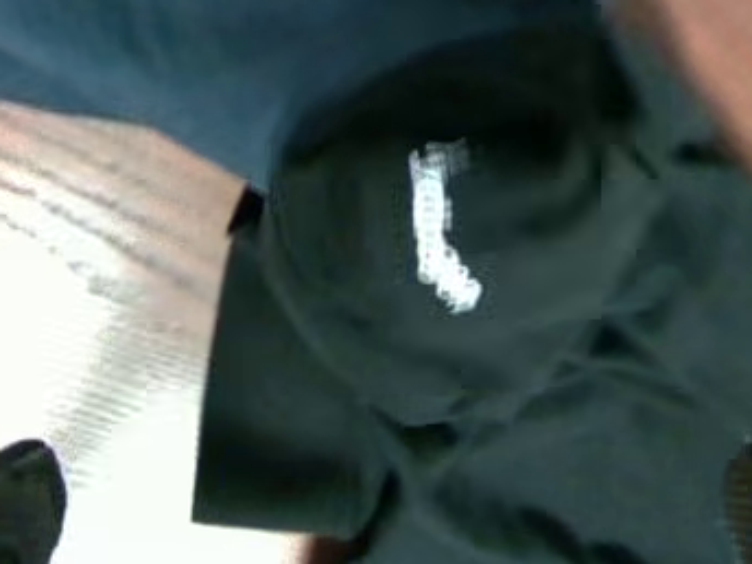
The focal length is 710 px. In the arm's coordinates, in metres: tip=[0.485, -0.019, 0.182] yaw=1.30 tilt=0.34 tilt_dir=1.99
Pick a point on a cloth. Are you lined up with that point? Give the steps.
Cloth: at (525, 499)
Going straight down, the gripper lands at: (265, 195)
Offset right in the image ≈ 0.116 m
Offset up in the image ≈ -0.152 m
Image right, in the arm's axes = (cos(yaw), sin(yaw)) = (cos(1.30), sin(1.30)) = (0.267, 0.964)
Image up, in the arm's axes = (-sin(yaw), cos(yaw)) = (-0.964, 0.267)
Move = offset right × image right + offset up × image up = 0.116 × (0.267, 0.964) + (-0.152) × (-0.964, 0.267) = (0.177, 0.071) m
Goal = tip + move = (0.485, -0.019) + (0.177, 0.071) = (0.662, 0.052) m
Distance to move = √(0.177² + 0.071²) = 0.191 m
Lined up (within 0.02 m)? 0.191 ≥ 0.02, so no
